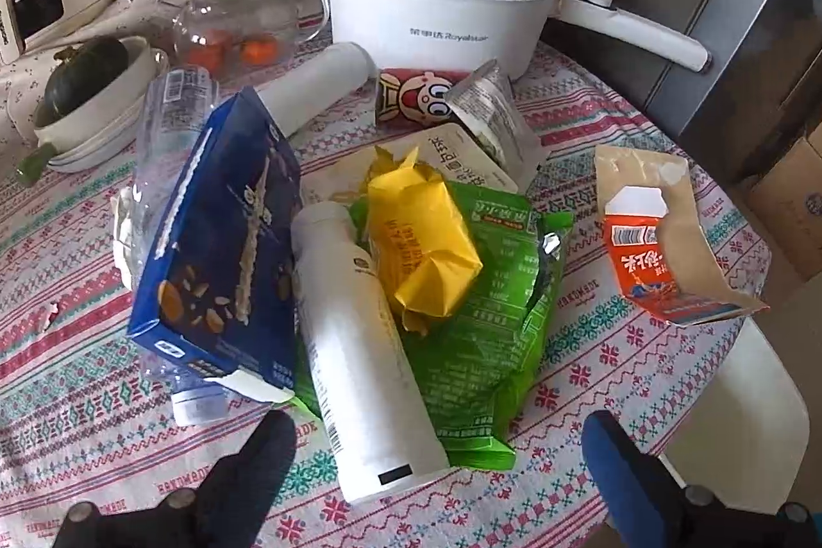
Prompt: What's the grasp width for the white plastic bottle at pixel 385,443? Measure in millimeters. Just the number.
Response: 44

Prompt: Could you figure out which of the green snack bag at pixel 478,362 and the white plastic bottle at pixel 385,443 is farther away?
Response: green snack bag

